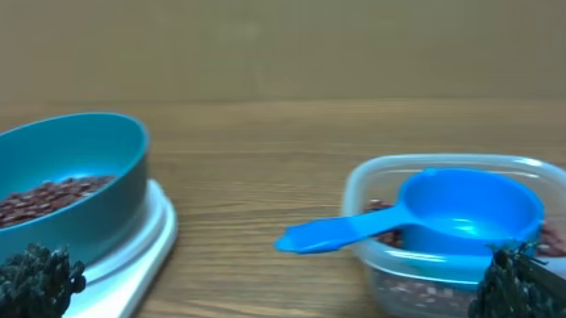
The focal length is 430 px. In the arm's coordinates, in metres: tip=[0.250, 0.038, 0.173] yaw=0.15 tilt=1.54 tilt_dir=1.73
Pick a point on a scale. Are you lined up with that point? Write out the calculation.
Scale: pixel (120, 275)
Going straight down, the gripper lands: below the image
Offset right in the image ≈ -0.135 m
Offset up in the image ≈ 0.163 m
Image right, in the arm's axes = (cos(yaw), sin(yaw)) = (cos(0.15), sin(0.15)) = (0.989, 0.149)
Image up, in the arm's axes = (-sin(yaw), cos(yaw)) = (-0.149, 0.989)
Move = offset right * image right + offset up * image up = -0.135 * (0.989, 0.149) + 0.163 * (-0.149, 0.989) = (-0.158, 0.141) m
New position = tip + move = (0.250, 0.038) + (-0.158, 0.141) = (0.092, 0.179) m
Length of the move = sqrt((-0.158)^2 + 0.141^2) = 0.212 m
Lined up (within 0.02 m)? 0.212 >= 0.02, so no
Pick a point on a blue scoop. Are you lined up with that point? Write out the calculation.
Blue scoop: pixel (465, 209)
Going straight down, the gripper lands: below the image
Offset right in the image ≈ 0.122 m
Offset up in the image ≈ 0.180 m
Image right, in the arm's axes = (cos(yaw), sin(yaw)) = (cos(0.15), sin(0.15)) = (0.989, 0.149)
Image up, in the arm's axes = (-sin(yaw), cos(yaw)) = (-0.149, 0.989)
Move = offset right * image right + offset up * image up = 0.122 * (0.989, 0.149) + 0.180 * (-0.149, 0.989) = (0.094, 0.196) m
New position = tip + move = (0.250, 0.038) + (0.094, 0.196) = (0.344, 0.234) m
Length of the move = sqrt(0.094^2 + 0.196^2) = 0.217 m
Lined up (within 0.02 m)? 0.217 >= 0.02, so no
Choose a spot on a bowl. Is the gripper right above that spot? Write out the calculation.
Bowl: pixel (79, 145)
Going straight down, the gripper lands: below the image
Offset right in the image ≈ -0.203 m
Offset up in the image ≈ 0.281 m
Image right, in the arm's axes = (cos(yaw), sin(yaw)) = (cos(0.15), sin(0.15)) = (0.989, 0.149)
Image up, in the arm's axes = (-sin(yaw), cos(yaw)) = (-0.149, 0.989)
Move = offset right * image right + offset up * image up = -0.203 * (0.989, 0.149) + 0.281 * (-0.149, 0.989) = (-0.243, 0.248) m
New position = tip + move = (0.250, 0.038) + (-0.243, 0.248) = (0.007, 0.286) m
Length of the move = sqrt((-0.243)^2 + 0.248^2) = 0.347 m
Lined up (within 0.02 m)? 0.347 >= 0.02, so no
